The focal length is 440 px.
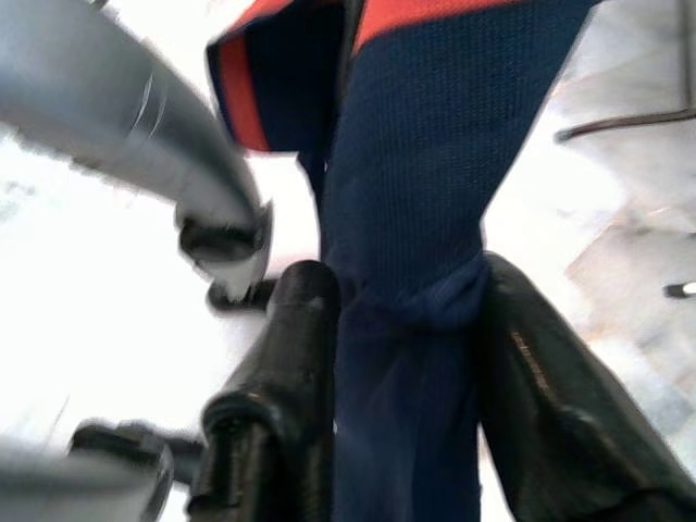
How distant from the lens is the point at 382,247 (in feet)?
0.24

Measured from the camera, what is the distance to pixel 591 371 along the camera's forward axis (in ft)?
0.20

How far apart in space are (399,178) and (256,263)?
46.3cm

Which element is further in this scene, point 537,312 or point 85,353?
point 85,353

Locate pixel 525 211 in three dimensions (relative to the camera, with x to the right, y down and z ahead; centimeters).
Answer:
(36.3, -8.9, 89.4)

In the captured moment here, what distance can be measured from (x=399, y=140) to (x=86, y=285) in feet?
2.87

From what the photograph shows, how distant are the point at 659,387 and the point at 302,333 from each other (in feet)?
3.13

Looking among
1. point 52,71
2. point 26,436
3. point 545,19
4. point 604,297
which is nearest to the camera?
point 545,19

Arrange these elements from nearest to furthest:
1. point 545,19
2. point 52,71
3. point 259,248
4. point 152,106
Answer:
point 545,19 < point 52,71 < point 152,106 < point 259,248

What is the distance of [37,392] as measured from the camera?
0.73 metres

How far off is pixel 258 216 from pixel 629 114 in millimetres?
931

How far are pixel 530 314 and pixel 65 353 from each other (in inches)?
34.22

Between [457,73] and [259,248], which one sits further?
[259,248]

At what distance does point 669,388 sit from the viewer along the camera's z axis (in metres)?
0.80

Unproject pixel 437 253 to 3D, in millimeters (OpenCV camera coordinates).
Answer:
(14, 0, 70)

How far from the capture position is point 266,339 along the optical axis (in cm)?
6.7

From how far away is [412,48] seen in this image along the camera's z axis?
2.39 inches

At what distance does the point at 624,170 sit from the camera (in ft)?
3.04

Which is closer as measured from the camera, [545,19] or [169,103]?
[545,19]

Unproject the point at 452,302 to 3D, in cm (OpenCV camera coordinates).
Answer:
(1.7, 0.8, 7.3)

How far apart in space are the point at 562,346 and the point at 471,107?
0.04m

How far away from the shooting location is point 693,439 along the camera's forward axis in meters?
0.77

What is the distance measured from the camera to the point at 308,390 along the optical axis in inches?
2.41
